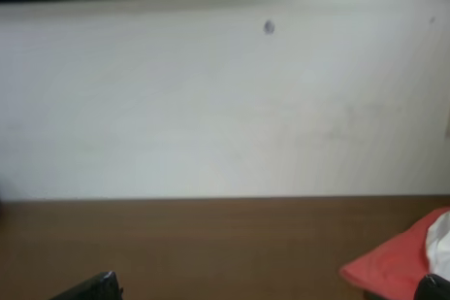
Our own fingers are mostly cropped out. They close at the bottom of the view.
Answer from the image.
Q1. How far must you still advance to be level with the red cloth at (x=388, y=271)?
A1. 283 millimeters.

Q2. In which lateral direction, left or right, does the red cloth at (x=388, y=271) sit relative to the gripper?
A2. Right.

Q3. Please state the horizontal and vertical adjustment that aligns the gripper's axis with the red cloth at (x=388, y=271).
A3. 173 millimeters right, 246 millimeters down.

